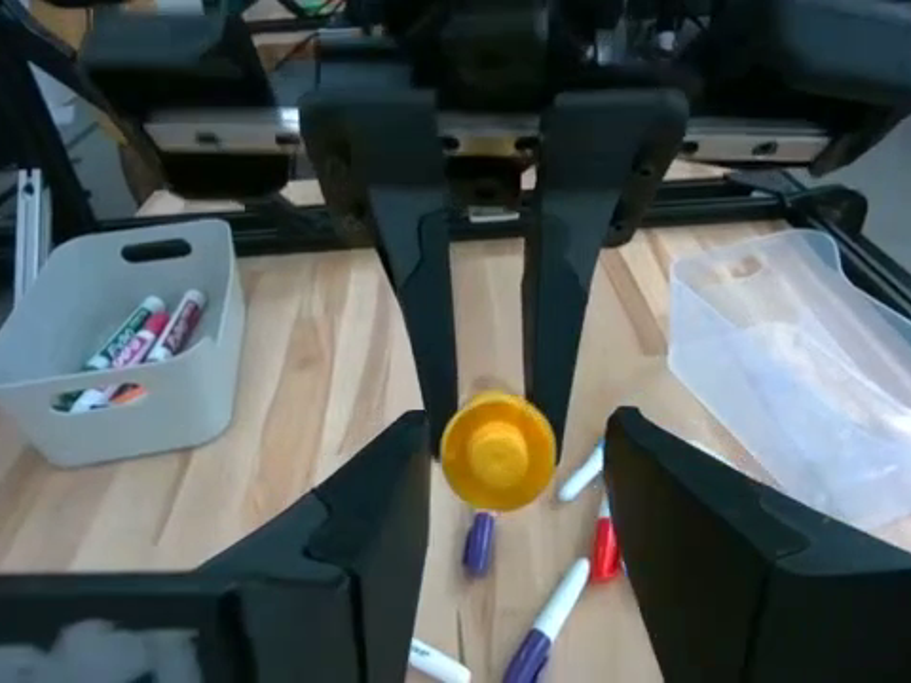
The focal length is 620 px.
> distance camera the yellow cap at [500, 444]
9 centimeters
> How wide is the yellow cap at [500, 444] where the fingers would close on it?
2 centimeters
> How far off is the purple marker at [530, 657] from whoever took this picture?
29 centimeters
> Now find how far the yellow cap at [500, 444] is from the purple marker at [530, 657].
24 centimeters
